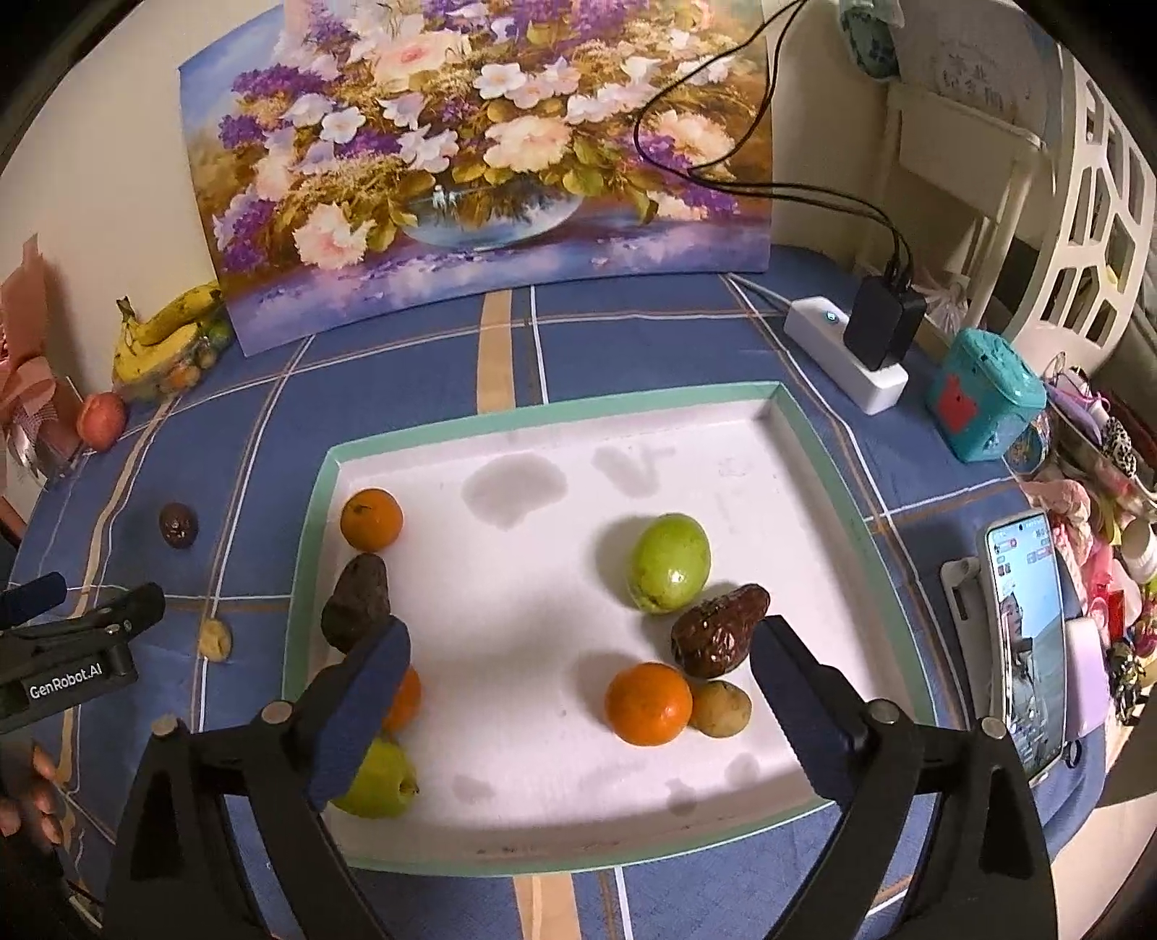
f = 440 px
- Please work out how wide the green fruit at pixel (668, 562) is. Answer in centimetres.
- 3.6 cm
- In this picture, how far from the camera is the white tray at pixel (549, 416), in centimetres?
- 25.4 cm
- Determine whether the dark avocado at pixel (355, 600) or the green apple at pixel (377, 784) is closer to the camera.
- the green apple
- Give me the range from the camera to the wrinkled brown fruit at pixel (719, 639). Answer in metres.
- 0.167 m
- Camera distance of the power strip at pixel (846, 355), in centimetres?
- 27.9 cm
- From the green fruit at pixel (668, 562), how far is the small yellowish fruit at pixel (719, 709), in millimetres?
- 66 mm
